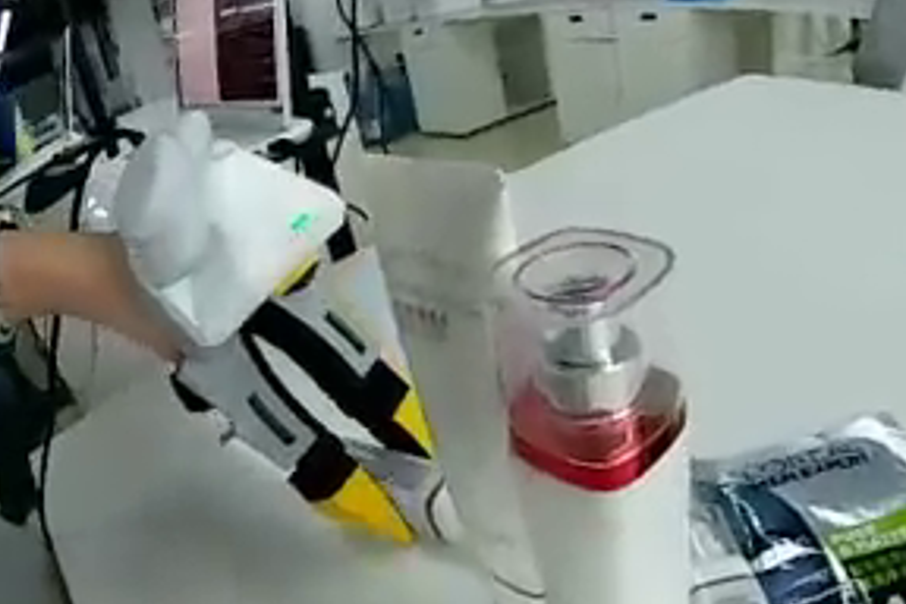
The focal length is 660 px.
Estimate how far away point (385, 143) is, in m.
3.795
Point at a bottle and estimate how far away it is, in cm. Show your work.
Position in the image: (596, 410)
Edges: (517, 468), (684, 454)
Size in the image = √((684 − 517)² + (468 − 454)²) = 168 px
Actual size ≈ 4.1 cm
Depth = focal length × actual size ÷ size in the image = 660 × 4.1 ÷ 168 = 16.1 cm
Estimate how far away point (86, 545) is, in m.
0.324
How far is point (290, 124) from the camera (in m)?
0.524
